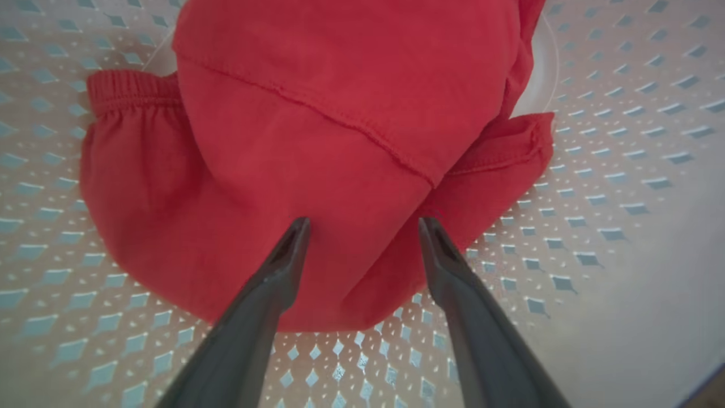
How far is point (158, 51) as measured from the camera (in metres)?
0.15

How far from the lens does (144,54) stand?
147 millimetres

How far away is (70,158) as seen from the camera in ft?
0.38

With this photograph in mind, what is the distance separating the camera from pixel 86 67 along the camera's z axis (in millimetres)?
124

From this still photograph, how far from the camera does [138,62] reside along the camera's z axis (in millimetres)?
146

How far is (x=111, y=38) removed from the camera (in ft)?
0.42
